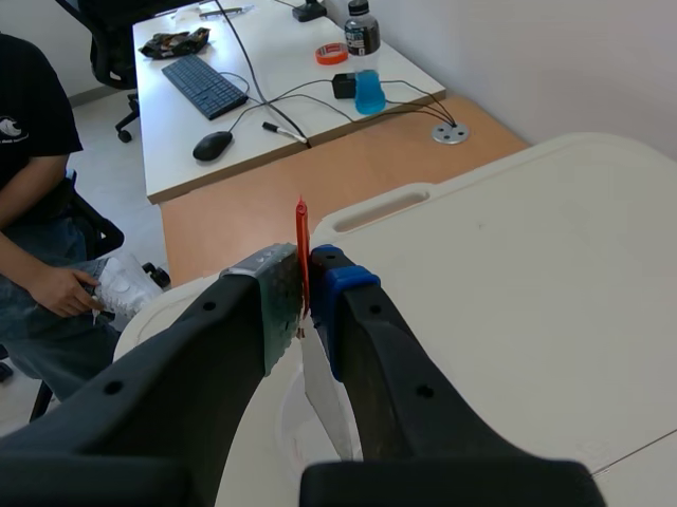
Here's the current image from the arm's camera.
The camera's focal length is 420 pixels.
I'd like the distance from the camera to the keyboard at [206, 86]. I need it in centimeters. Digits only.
111.6
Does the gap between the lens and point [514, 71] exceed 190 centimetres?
No.
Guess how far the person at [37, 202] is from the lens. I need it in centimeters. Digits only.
100.2
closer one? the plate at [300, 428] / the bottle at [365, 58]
plate
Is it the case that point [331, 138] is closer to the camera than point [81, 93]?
Yes.
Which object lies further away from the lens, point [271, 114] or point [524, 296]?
point [271, 114]
